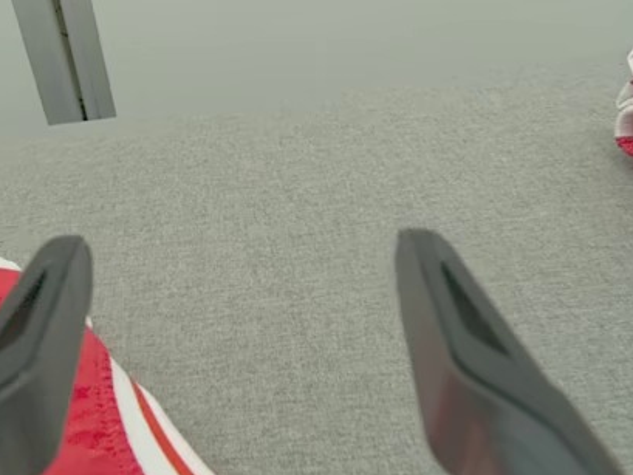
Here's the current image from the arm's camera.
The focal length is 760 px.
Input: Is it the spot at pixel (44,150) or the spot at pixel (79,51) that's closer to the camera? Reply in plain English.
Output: The spot at pixel (44,150) sits closer.
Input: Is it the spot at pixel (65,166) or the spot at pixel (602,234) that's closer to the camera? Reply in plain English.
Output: The spot at pixel (602,234) sits closer.
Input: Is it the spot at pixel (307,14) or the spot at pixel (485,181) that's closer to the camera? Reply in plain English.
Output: The spot at pixel (485,181) sits closer.
